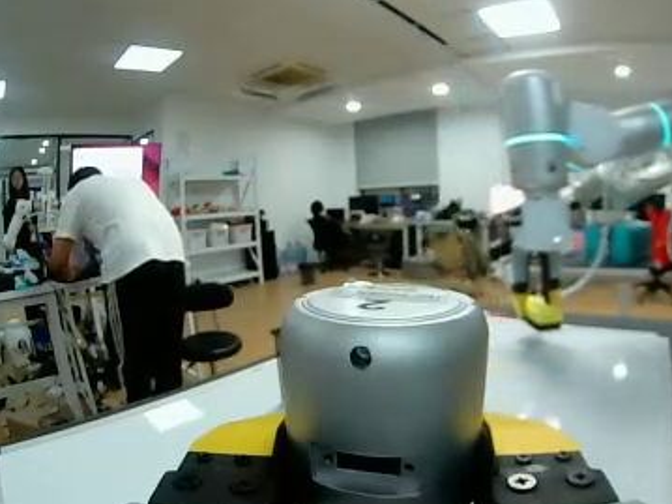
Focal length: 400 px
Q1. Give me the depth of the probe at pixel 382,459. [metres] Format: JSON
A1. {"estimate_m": 0.07}

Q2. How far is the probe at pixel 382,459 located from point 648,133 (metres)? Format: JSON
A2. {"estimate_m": 0.74}

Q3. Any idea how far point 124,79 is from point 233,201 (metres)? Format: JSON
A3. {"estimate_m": 2.25}

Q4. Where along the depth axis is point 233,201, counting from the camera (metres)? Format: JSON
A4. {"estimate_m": 5.33}

